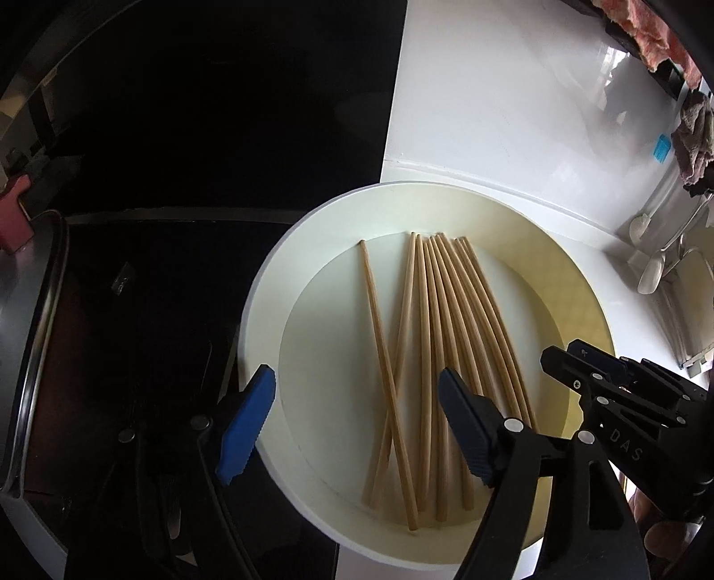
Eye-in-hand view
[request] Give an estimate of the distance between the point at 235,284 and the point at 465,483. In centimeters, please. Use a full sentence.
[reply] distance from the point at 235,284 to the point at 465,483 is roughly 26.4 cm
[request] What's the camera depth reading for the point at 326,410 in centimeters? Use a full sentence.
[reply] The estimated depth of the point at 326,410 from the camera is 17.6 cm.
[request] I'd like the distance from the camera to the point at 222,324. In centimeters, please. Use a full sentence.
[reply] In camera coordinates, the point at 222,324 has a depth of 22.8 cm.
